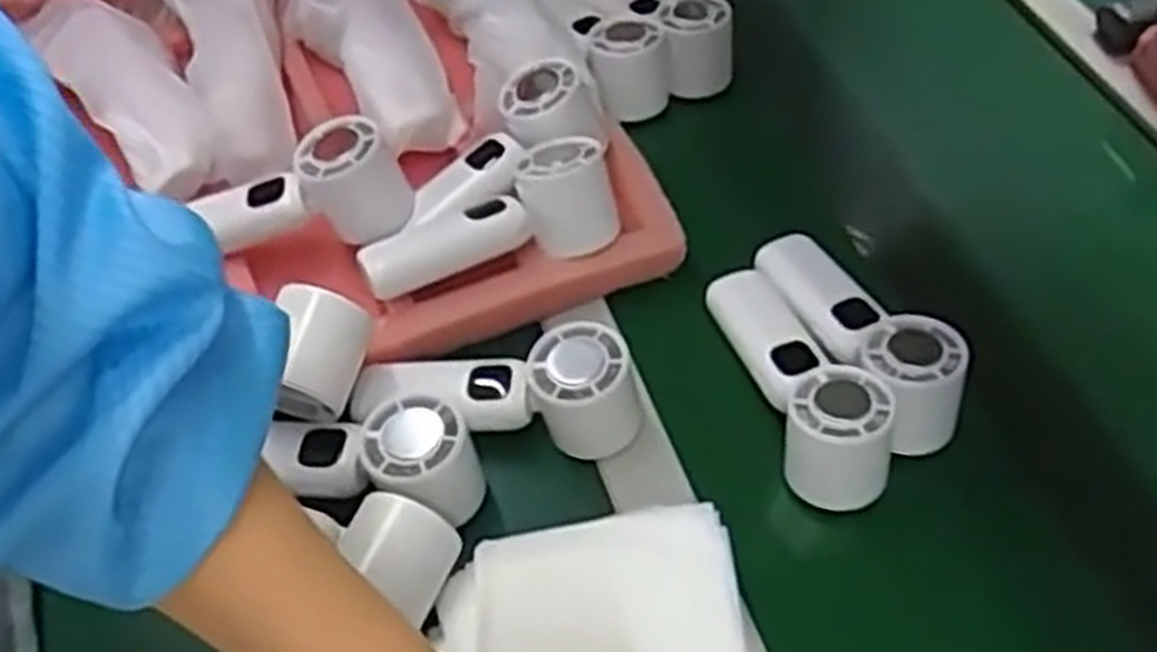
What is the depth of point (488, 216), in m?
0.604
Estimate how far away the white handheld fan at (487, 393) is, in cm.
57.7
